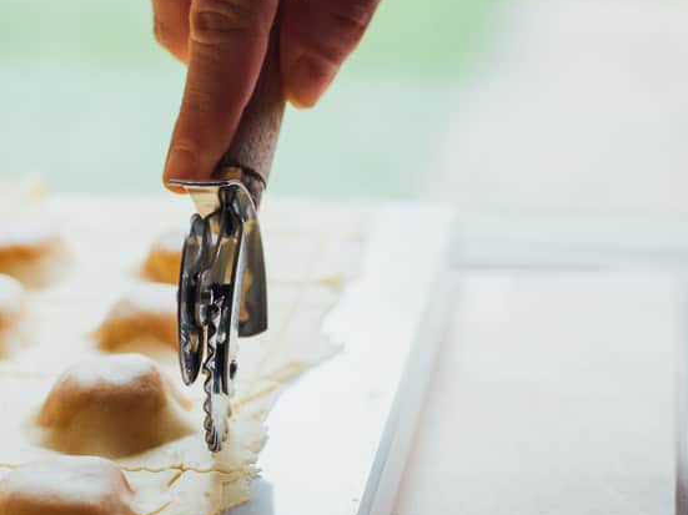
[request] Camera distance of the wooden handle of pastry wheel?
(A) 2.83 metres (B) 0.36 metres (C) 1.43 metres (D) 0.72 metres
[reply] D
